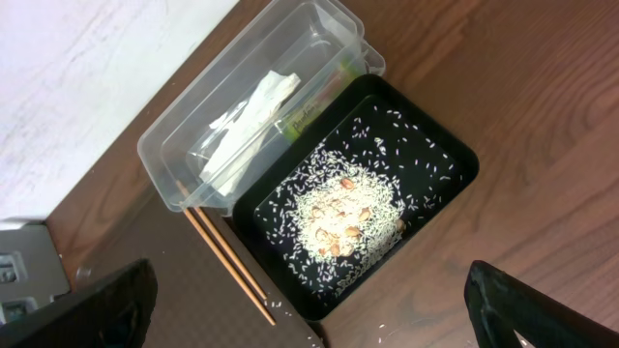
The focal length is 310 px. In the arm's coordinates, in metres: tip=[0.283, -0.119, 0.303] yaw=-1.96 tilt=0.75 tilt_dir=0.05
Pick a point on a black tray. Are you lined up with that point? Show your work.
Black tray: at (435, 158)
Spot straight below the gripper: (402, 257)
Offset right in the picture ≈ 0.047 m
Offset up in the picture ≈ 0.119 m
Picture right, in the arm's axes = (cos(yaw), sin(yaw)) = (cos(-1.96), sin(-1.96)) = (-0.379, -0.925)
Picture up, in the arm's axes = (-sin(yaw), cos(yaw)) = (0.925, -0.379)
Move = offset right × picture right + offset up × picture up = 0.047 × (-0.379, -0.925) + 0.119 × (0.925, -0.379) = (0.092, -0.089) m
Target = tip + move = (0.283, -0.119) + (0.092, -0.089) = (0.375, -0.208) m
Length of the move = √(0.092² + (-0.089)²) = 0.128 m
Lined up (within 0.02 m)? 0.128 ≥ 0.02, so no
